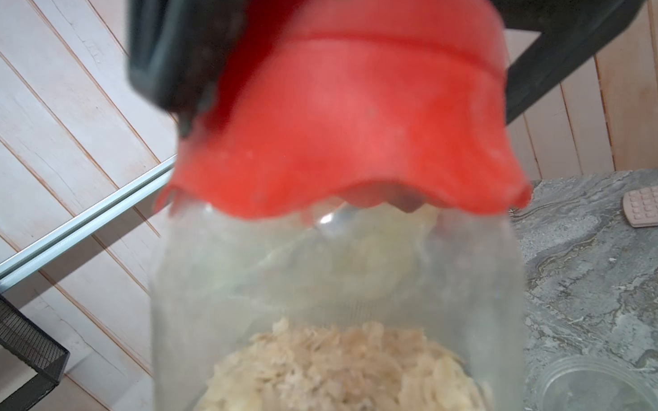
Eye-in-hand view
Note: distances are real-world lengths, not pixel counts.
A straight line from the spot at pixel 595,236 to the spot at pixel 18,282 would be 789 millimetres long.
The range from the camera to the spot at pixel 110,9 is 520 millimetres.
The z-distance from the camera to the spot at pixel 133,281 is 499 millimetres.
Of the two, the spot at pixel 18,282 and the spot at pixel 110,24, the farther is the spot at pixel 110,24.
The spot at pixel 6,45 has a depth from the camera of 453 millimetres.
